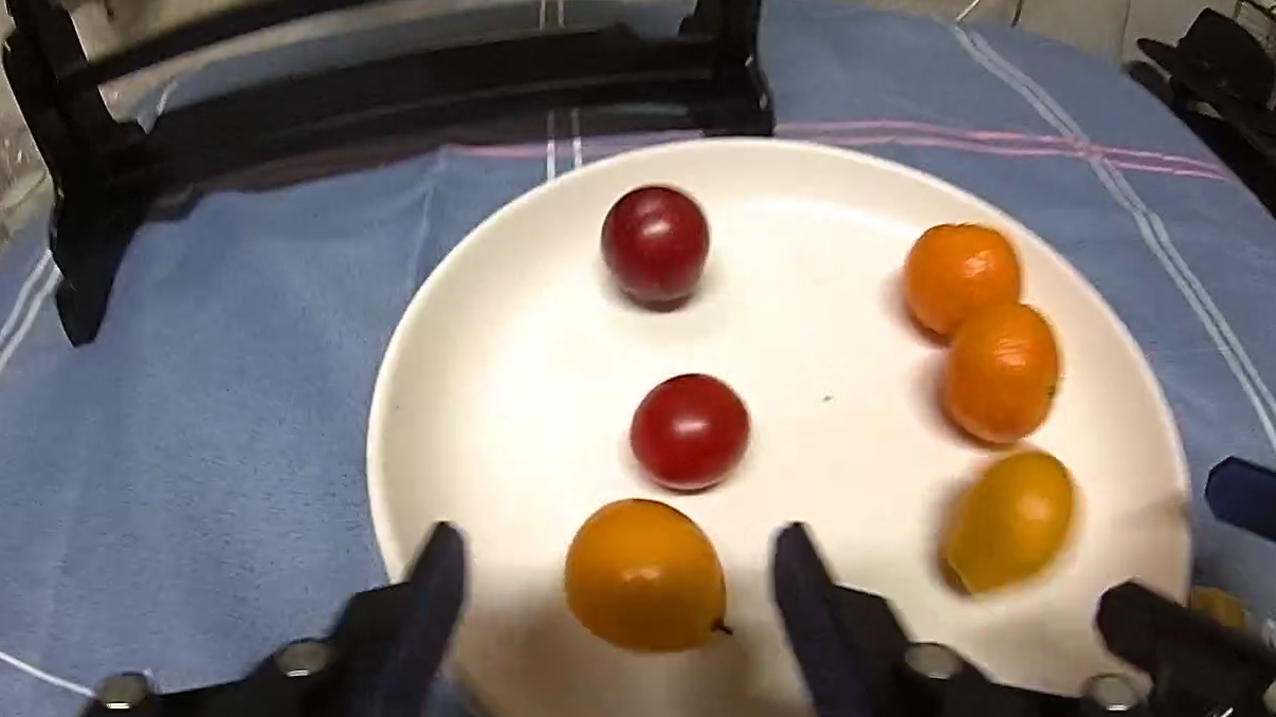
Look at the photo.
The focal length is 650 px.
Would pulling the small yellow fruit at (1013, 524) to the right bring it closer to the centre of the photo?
no
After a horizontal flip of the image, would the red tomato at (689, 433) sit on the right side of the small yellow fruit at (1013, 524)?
yes
